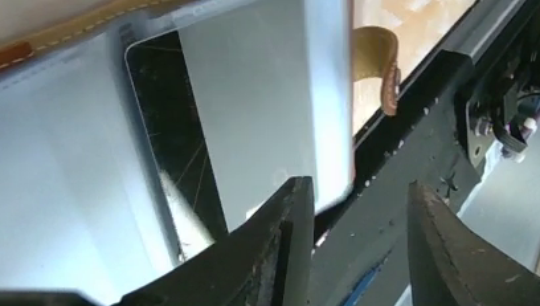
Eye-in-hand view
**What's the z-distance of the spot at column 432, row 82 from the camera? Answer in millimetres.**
302 mm

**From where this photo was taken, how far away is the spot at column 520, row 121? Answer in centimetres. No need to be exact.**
43 cm

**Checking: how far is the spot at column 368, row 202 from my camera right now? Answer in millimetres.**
288 mm

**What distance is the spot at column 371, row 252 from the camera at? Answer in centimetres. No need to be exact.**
31 cm

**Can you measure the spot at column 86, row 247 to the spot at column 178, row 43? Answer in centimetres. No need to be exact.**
6 cm

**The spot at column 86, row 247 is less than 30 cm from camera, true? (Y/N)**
Y

